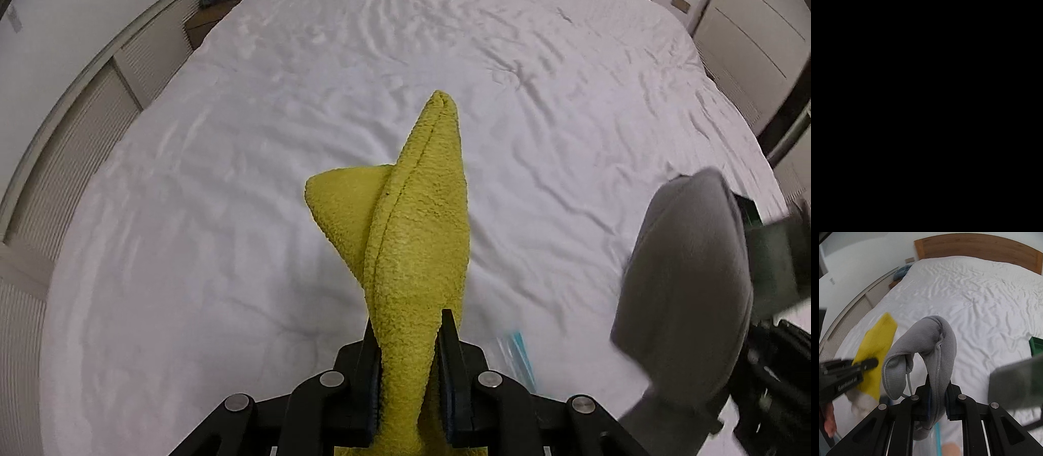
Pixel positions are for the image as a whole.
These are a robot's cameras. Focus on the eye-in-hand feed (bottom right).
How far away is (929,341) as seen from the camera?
0.08 m

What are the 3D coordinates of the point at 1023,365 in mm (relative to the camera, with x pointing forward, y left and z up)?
(172, -205, -46)

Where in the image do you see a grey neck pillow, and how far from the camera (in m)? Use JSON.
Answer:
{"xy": [935, 342], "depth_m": 0.086}

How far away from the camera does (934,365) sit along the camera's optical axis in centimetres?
8.3

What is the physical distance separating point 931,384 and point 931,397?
0.039 feet

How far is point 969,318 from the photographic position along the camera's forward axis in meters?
0.30

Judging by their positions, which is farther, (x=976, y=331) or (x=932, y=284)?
(x=932, y=284)

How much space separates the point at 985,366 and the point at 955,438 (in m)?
0.16

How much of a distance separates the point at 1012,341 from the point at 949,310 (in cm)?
21.9

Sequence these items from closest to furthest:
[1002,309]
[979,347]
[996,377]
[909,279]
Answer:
1. [996,377]
2. [979,347]
3. [1002,309]
4. [909,279]

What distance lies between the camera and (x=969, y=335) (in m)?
0.26

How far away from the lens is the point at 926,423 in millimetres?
77

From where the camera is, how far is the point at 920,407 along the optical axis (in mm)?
65

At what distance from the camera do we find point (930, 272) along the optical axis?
0.67 meters

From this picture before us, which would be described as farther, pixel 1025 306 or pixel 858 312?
pixel 858 312

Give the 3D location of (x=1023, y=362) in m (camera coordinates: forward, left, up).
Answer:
(0.176, -0.212, -0.039)

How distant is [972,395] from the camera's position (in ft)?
0.57

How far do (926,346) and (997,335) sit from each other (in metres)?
0.23
